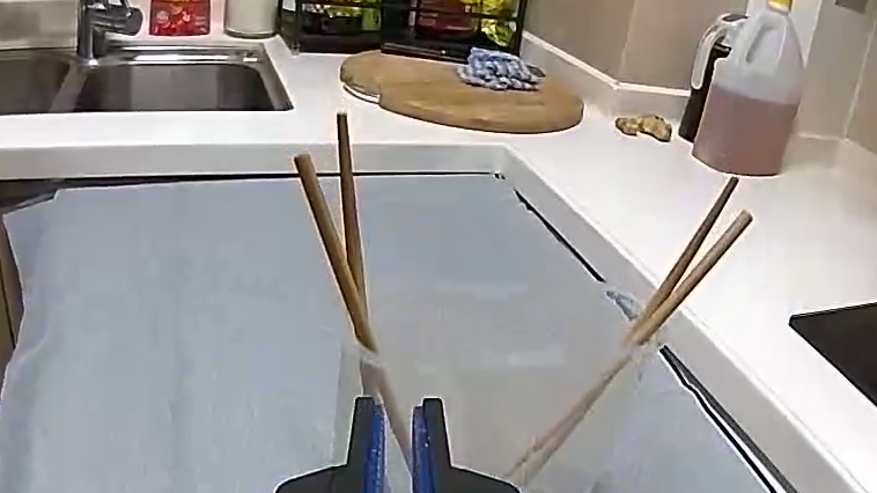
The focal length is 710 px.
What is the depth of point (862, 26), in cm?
86.7
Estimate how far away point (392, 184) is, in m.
0.782
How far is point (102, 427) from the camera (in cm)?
41.4
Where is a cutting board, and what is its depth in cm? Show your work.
Position in the image: (428, 90)
Opposite edges: (341, 78), (582, 112)
Apparent span = sqrt((582 - 341)^2 + (112 - 78)^2) = 243 px
Physical span ≈ 33.2 cm
Distance from the camera = focal length * physical span / apparent span = 710 * 33.2 / 243 = 97.0 cm
